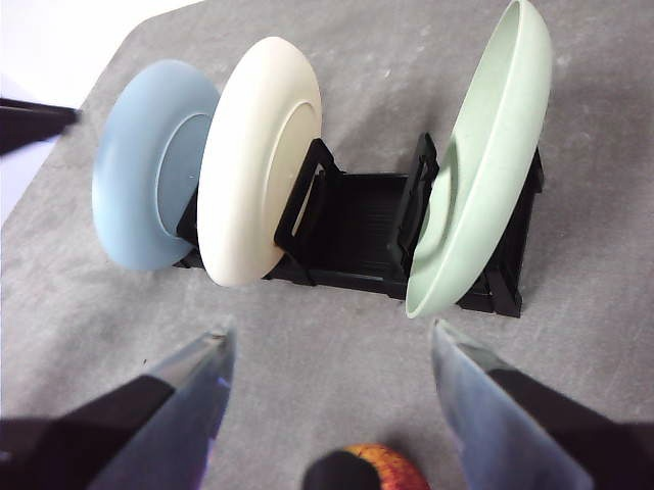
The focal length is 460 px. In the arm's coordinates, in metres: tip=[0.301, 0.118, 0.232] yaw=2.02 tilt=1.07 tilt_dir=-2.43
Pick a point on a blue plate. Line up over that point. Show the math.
Blue plate: pixel (146, 168)
Going straight down, the gripper lands at: (475, 472)
Offset right in the image ≈ -0.199 m
Offset up in the image ≈ 0.212 m
Image right, in the arm's axes = (cos(yaw), sin(yaw)) = (cos(2.02), sin(2.02)) = (-0.434, 0.901)
Image up, in the arm's axes = (-sin(yaw), cos(yaw)) = (-0.901, -0.434)
Move = offset right * image right + offset up * image up = -0.199 * (-0.434, 0.901) + 0.212 * (-0.901, -0.434) = (-0.105, -0.271) m
Target = tip + move = (0.301, 0.118) + (-0.105, -0.271) = (0.196, -0.153) m
Length of the move = sqrt((-0.105)^2 + (-0.271)^2) = 0.291 m
Lined up already (within 0.02 m)? 0.291 >= 0.02, so no
